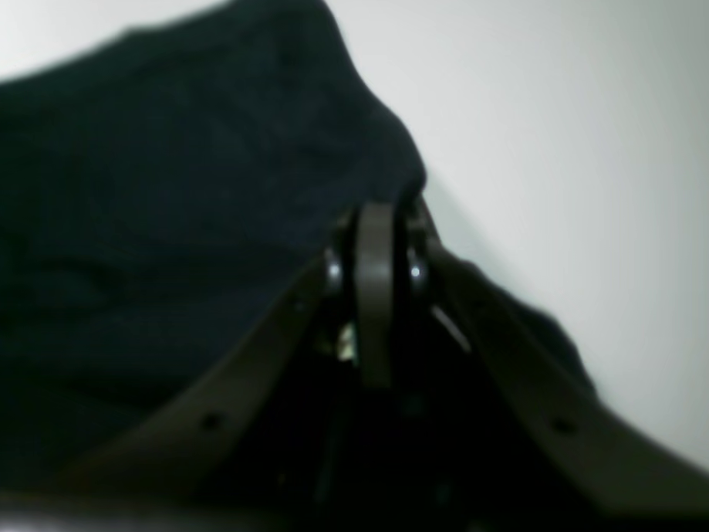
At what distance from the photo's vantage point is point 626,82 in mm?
183

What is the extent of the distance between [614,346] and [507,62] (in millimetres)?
128

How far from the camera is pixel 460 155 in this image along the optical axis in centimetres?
17.2

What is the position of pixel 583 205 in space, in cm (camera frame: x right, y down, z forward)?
(9.5, -2.5, 16.8)

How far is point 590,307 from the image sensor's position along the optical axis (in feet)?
0.517

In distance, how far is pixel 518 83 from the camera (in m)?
0.181

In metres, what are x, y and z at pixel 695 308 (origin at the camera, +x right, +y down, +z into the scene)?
(0.137, 0.017, 0.158)

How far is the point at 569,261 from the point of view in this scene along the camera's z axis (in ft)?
0.531

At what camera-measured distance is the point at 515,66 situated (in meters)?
0.183

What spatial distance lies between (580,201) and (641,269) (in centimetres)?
3.6

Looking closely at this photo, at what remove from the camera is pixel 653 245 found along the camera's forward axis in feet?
0.539

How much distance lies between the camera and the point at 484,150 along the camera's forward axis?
0.567ft

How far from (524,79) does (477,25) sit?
33 millimetres

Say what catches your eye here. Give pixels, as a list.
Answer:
- T-shirt (123,186)

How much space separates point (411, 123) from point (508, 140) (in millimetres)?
42
